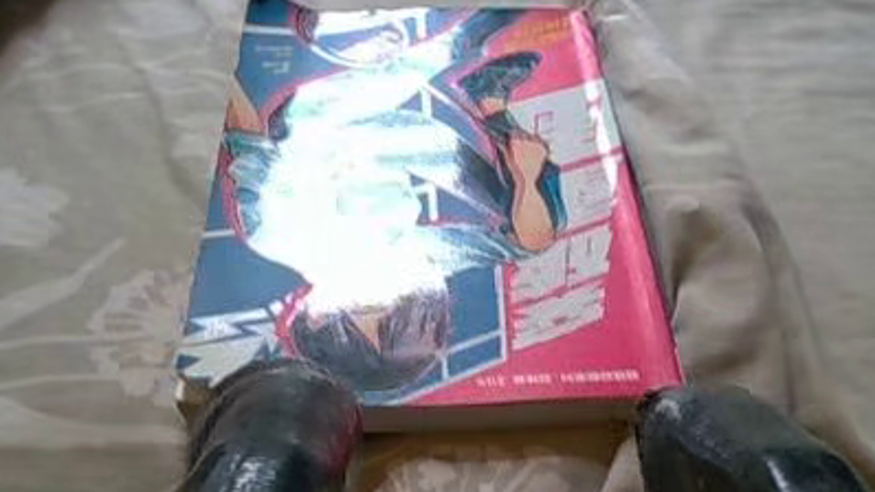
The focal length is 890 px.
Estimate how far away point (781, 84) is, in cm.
33.5
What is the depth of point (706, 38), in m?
0.351
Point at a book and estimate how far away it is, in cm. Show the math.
Pixel: (414, 205)
Opposite edges: (211, 194), (643, 214)
Size in the image = √((643 - 211)² + (214 - 194)²) = 432 px
Real size ≈ 13.0 cm
Depth = focal length · real size / size in the image = 890 · 13.0 / 432 = 26.8 cm
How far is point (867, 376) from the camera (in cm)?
25.2
